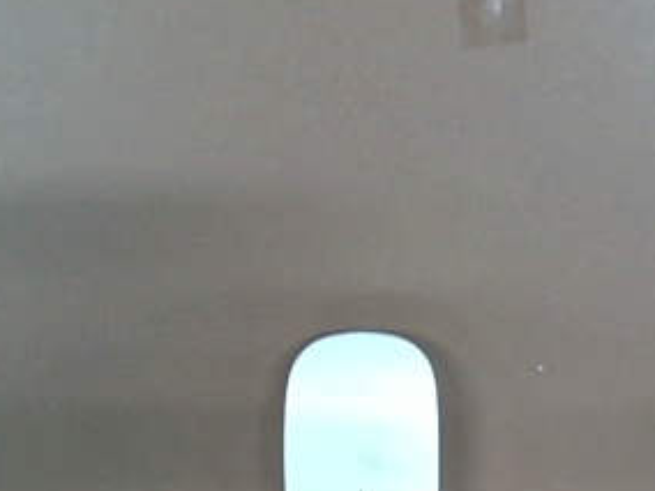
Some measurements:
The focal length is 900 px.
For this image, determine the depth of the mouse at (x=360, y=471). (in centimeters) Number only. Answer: 33.4
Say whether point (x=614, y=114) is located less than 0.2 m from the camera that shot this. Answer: Nope
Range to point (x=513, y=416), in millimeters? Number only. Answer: 340
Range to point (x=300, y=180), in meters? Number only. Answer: 0.336
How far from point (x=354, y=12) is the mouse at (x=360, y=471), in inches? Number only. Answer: 6.6
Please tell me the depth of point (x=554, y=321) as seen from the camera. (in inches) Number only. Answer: 13.1
